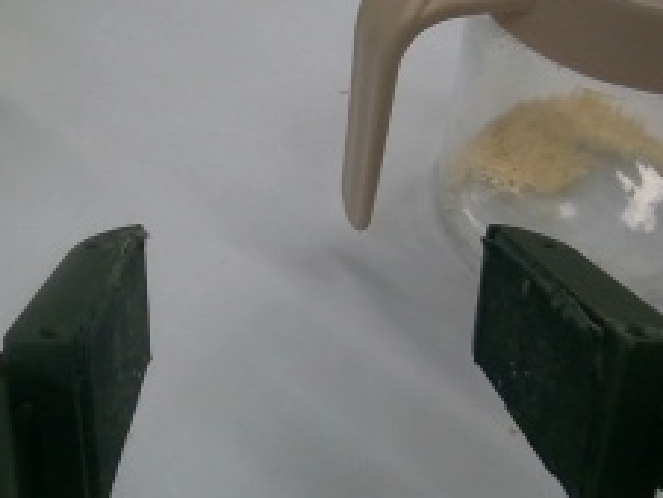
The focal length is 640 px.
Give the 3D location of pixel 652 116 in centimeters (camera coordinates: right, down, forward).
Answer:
(6.4, -2.7, 13.5)

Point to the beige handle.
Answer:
[387,81]

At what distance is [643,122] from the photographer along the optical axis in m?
0.137

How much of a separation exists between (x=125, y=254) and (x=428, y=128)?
0.156 metres

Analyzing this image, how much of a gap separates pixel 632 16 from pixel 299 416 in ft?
0.374

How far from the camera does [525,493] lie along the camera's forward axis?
15.3 centimetres

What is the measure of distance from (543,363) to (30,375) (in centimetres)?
6.4

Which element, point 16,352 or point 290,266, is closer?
point 16,352

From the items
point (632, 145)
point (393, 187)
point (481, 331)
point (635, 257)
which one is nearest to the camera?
point (481, 331)

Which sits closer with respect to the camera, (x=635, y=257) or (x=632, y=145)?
(x=632, y=145)

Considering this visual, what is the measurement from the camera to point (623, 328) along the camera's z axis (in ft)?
0.246

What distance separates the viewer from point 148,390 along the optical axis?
0.170 m

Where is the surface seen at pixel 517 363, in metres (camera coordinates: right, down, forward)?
(0.026, 0.016, 0.094)

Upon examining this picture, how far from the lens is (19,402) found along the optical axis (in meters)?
0.066

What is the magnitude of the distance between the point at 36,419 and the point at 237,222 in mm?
139

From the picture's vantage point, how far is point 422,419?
0.538ft

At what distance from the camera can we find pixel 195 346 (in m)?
0.177

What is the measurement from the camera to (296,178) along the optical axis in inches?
8.39
